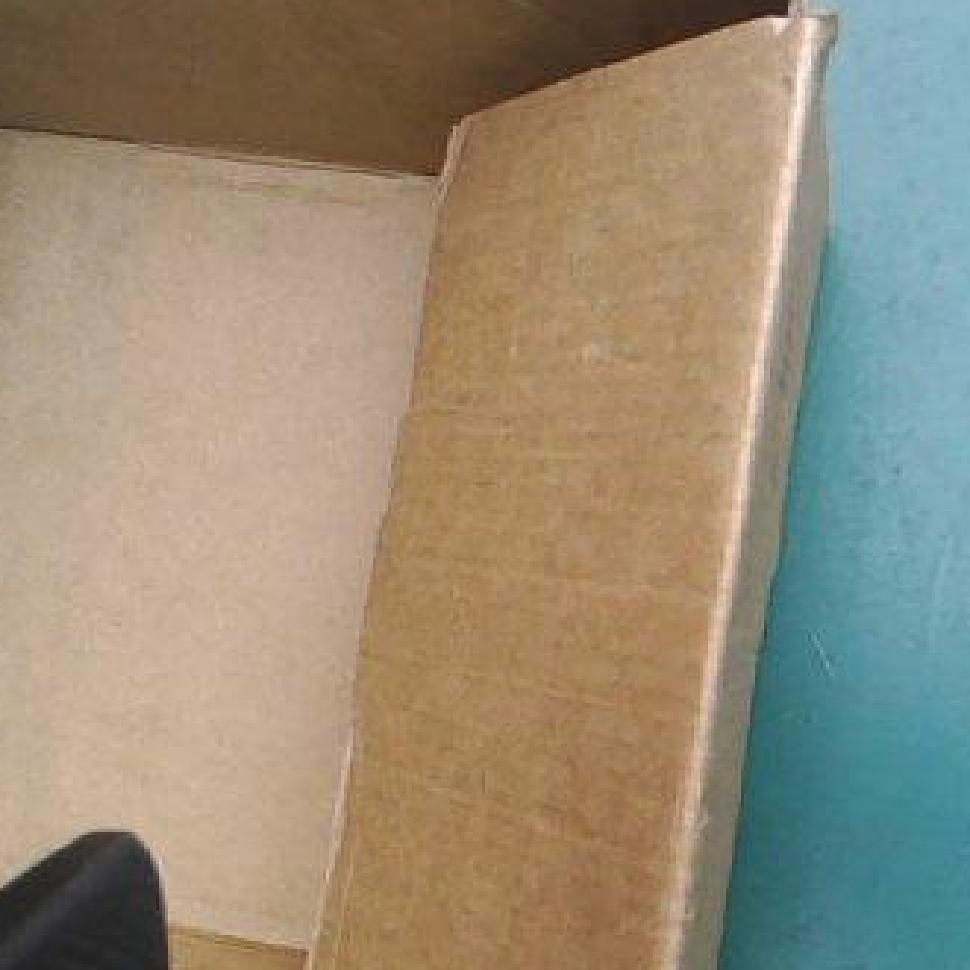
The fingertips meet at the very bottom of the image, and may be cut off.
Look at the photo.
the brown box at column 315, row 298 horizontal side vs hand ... Left
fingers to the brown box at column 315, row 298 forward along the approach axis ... 23.0 cm
